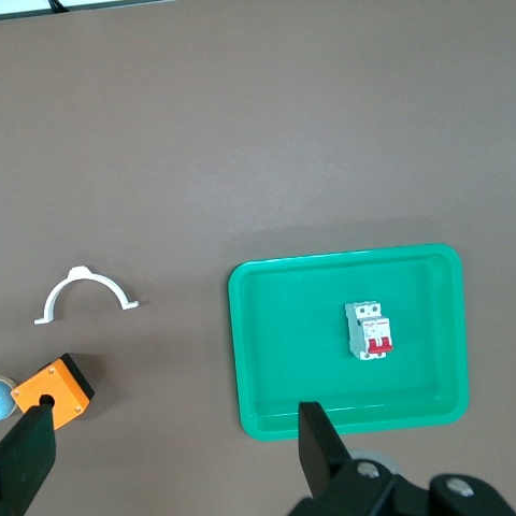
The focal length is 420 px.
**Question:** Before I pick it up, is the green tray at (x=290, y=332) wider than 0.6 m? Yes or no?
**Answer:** no

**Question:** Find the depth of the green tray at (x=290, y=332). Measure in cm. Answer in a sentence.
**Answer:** Seen from the camera, the green tray at (x=290, y=332) lies at a depth of 62.5 cm.

